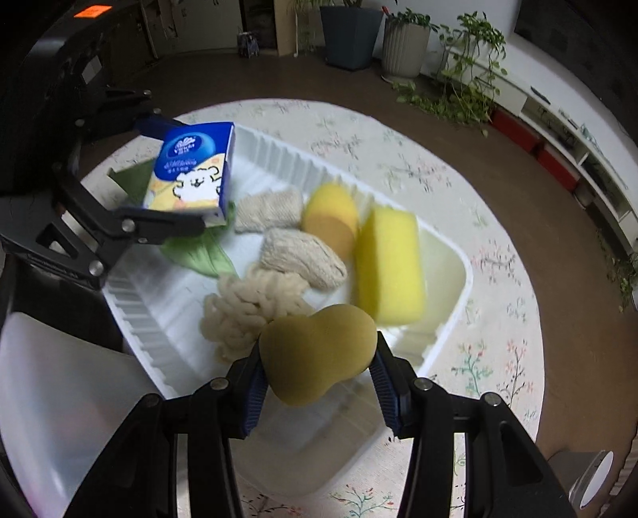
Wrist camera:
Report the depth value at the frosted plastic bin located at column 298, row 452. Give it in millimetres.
124 mm
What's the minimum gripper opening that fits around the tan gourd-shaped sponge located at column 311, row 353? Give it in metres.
0.030 m
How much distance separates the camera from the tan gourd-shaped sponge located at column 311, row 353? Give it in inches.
3.4 in
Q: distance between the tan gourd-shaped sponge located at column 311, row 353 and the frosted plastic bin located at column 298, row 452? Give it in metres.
0.090 m
